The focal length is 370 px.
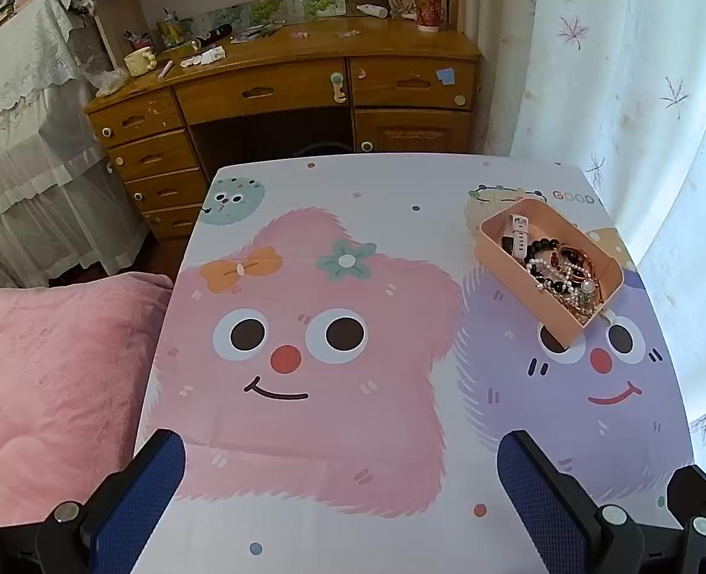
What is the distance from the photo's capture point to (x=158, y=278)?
2.371 ft

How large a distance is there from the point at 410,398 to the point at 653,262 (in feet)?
1.304

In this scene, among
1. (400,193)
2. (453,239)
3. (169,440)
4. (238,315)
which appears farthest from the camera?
(400,193)

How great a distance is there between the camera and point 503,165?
58.5 cm

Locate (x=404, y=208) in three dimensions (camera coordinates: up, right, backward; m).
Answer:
(0.114, 0.074, -0.525)

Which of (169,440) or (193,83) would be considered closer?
(169,440)

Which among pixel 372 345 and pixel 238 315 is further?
pixel 238 315

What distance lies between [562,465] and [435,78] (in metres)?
0.918

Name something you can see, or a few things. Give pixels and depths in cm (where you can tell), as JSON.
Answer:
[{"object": "white watch", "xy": [518, 233], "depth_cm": 41.6}, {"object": "pearl strand", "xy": [542, 266]}]

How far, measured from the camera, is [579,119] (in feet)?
1.810

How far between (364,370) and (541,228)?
330 mm

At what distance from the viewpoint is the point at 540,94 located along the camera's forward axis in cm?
55.5

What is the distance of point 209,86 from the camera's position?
2.885 feet

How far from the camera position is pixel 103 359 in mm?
566

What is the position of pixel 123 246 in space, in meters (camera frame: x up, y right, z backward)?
(0.185, -0.909, -1.280)

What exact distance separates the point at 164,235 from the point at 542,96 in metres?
1.356

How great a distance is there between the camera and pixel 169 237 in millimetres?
1354

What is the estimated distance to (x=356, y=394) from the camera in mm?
366
